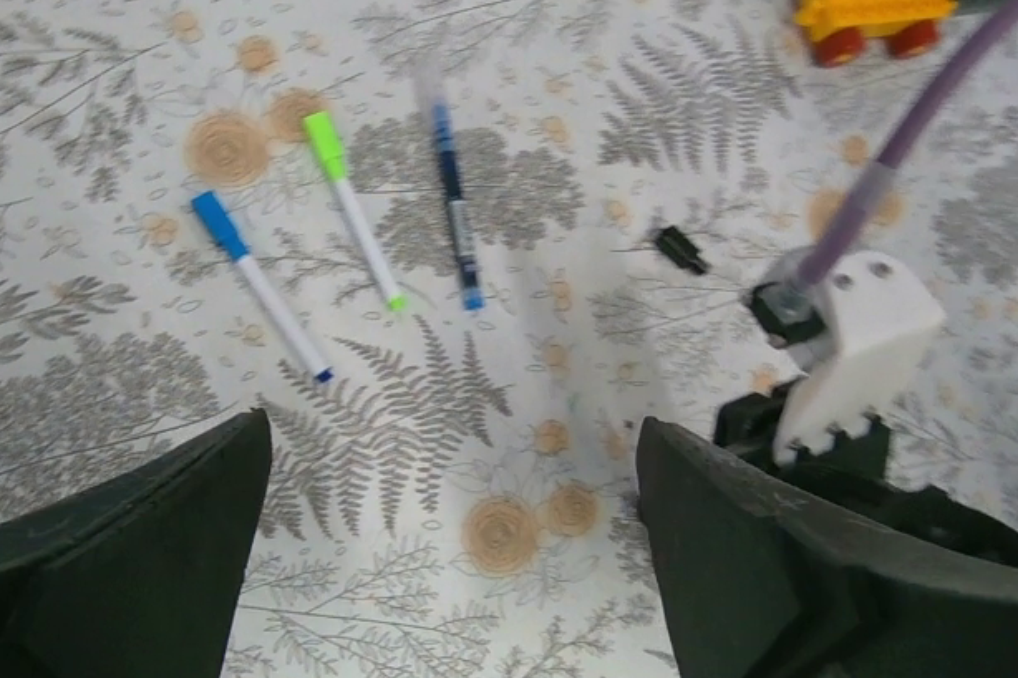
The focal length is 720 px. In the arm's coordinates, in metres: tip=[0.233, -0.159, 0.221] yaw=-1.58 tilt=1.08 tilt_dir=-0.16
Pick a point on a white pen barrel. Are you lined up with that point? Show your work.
White pen barrel: pixel (274, 304)
Spot straight below the gripper: (342, 464)
Offset right in the image ~ -0.036 m
Offset up in the image ~ 0.076 m
Image right, in the arm's axes = (cos(yaw), sin(yaw)) = (cos(-1.58), sin(-1.58)) = (-0.009, -1.000)
Image up, in the arm's axes = (-sin(yaw), cos(yaw)) = (1.000, -0.009)
Move = offset right * image right + offset up * image up = -0.036 * (-0.009, -1.000) + 0.076 * (1.000, -0.009) = (0.076, 0.035) m
Goal = tip + move = (0.233, -0.159) + (0.076, 0.035) = (0.309, -0.124) m
Distance to move = sqrt(0.076**2 + 0.035**2) = 0.084 m
Lined up (within 0.02 m)? 0.084 >= 0.02, so no
